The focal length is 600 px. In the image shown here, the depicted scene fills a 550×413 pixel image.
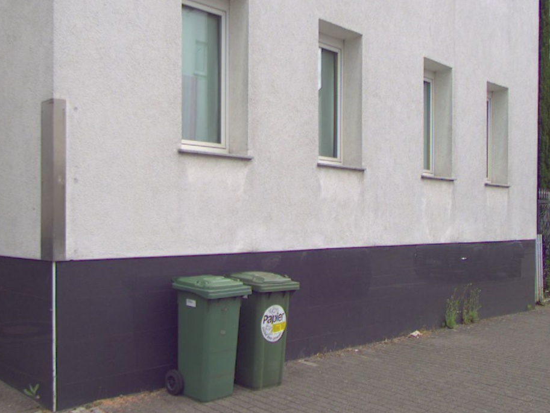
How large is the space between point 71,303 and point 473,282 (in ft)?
20.7

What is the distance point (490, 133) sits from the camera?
9929mm

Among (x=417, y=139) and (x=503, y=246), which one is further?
(x=503, y=246)

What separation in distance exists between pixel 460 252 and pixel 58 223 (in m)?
6.03

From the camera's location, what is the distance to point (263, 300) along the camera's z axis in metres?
4.92

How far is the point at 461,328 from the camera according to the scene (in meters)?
8.13

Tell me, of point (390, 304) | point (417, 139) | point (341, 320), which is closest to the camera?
point (341, 320)

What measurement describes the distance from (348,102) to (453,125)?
7.05ft

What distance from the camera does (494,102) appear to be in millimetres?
10029

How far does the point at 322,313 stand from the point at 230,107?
226 centimetres

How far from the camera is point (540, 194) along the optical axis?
34.9 feet

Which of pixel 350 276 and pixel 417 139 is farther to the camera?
pixel 417 139

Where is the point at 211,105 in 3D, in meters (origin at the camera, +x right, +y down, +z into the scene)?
(-0.61, -0.91, 5.66)

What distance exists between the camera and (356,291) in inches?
267

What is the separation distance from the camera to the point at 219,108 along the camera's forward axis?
581 cm

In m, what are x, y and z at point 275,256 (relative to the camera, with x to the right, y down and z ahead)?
(-0.01, 0.47, 5.82)

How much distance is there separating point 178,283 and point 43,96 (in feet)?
5.59

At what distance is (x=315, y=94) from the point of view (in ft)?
20.7

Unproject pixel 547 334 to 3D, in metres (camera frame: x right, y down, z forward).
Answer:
(3.43, 1.56, 7.90)

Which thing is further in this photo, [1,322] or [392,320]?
[392,320]

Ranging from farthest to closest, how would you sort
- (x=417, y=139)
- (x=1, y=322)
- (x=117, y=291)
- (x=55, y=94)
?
(x=417, y=139), (x=1, y=322), (x=117, y=291), (x=55, y=94)

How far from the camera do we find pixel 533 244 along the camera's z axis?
34.3 ft

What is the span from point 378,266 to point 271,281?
2.51 meters
